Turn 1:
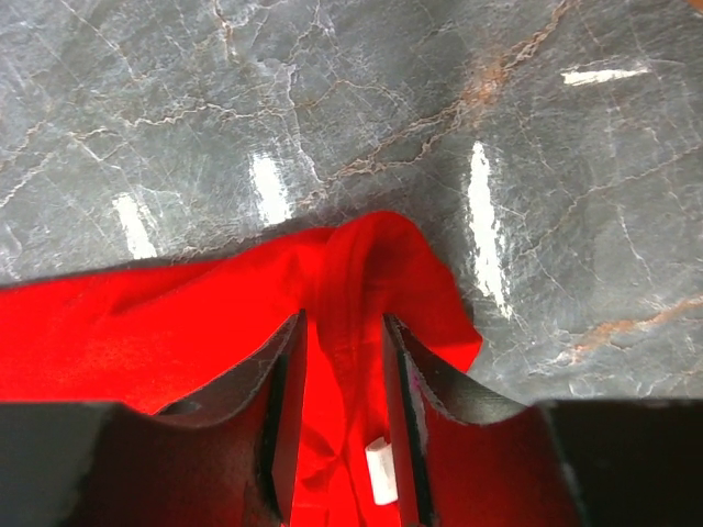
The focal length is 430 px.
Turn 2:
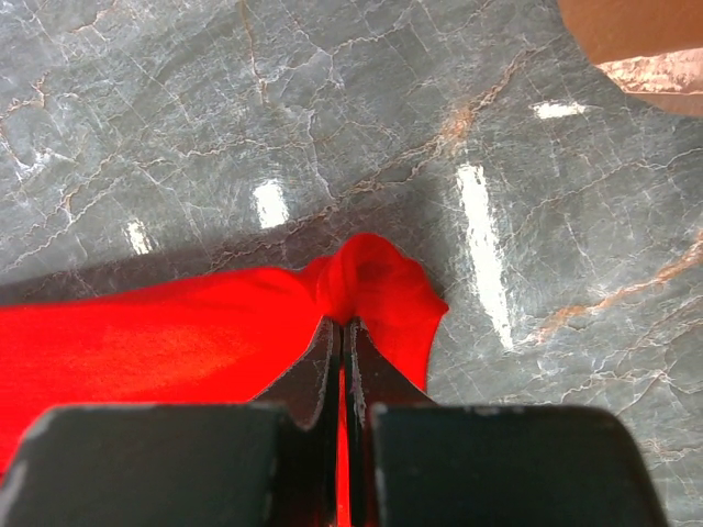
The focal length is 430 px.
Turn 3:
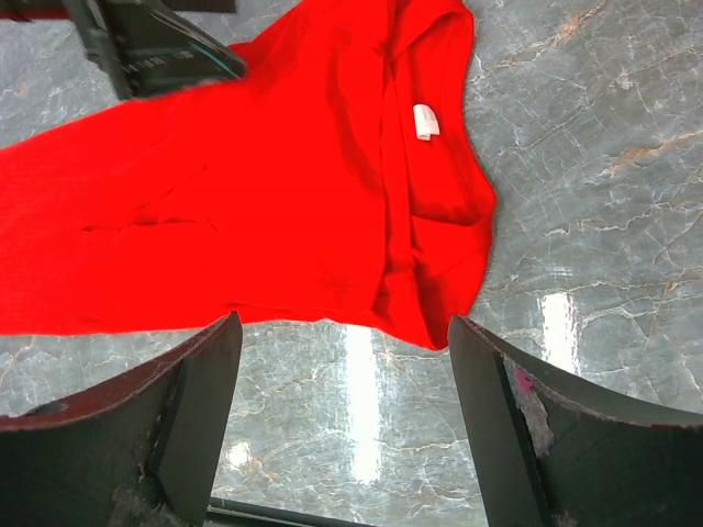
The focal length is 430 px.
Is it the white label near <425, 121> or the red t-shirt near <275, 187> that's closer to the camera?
The white label.
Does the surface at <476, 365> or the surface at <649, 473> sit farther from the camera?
The surface at <476, 365>.
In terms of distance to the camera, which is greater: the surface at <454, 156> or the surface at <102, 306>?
The surface at <102, 306>.
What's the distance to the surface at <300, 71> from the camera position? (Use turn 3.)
14.0 inches.
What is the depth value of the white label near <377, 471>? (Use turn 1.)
7.2 inches.
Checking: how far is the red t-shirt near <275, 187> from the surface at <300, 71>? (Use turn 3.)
3.8 inches.
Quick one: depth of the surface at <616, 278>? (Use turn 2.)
7.4 inches.
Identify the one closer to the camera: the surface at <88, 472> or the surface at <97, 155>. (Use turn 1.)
The surface at <88, 472>.
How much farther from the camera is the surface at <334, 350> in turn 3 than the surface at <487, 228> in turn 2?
6.6 inches.
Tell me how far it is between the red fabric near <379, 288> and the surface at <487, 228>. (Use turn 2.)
2.1 inches.
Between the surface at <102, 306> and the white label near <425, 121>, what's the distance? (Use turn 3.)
14.6 inches.
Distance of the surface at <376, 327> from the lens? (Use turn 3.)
13.5 inches.
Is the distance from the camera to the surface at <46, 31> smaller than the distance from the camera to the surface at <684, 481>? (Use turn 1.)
No.
